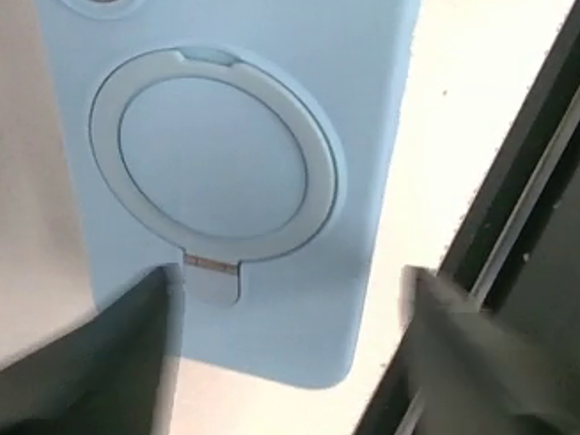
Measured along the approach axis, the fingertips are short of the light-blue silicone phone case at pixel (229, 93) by 2 centimetres.
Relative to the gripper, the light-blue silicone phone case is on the left.
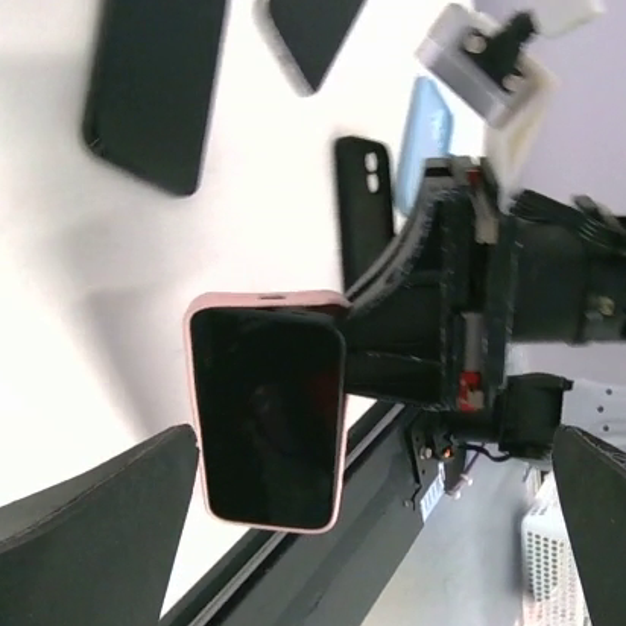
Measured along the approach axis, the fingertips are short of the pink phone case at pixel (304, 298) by 11 centimetres.
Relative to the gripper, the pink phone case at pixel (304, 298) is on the left.
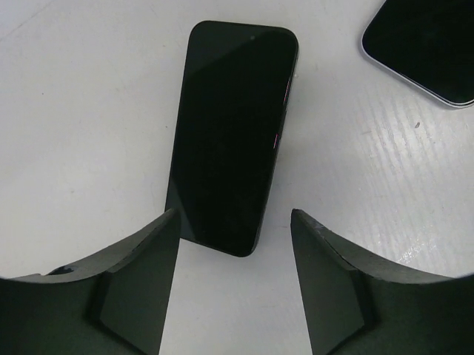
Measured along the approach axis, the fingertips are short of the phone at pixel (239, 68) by 9 centimetres.
